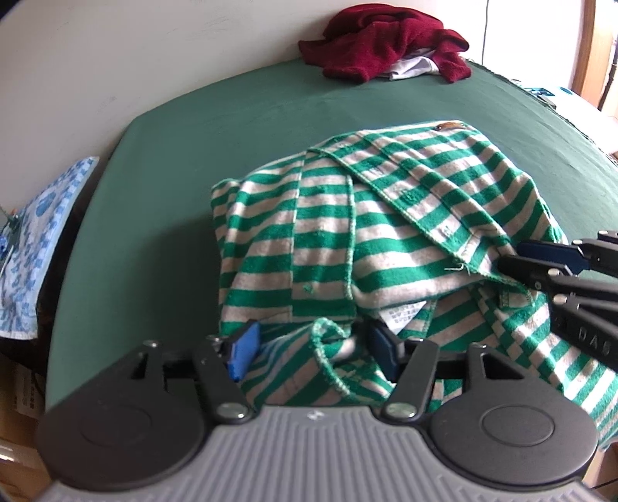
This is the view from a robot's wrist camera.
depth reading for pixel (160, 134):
0.40 m
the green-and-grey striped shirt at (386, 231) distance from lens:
0.16 m
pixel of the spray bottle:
no spray bottle visible
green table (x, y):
(192, 162)
